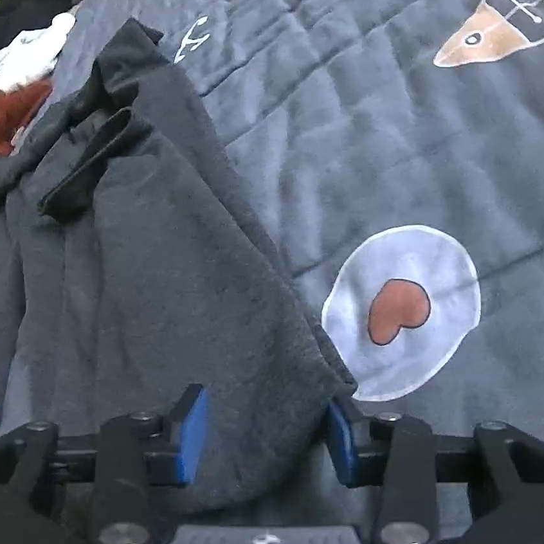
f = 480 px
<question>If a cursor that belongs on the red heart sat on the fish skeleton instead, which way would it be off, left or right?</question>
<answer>right</answer>
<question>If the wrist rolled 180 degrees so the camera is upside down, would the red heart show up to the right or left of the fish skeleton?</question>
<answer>right</answer>
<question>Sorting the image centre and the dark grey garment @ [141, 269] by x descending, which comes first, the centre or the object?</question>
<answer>the centre</answer>
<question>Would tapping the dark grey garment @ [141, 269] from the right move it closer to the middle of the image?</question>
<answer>no</answer>
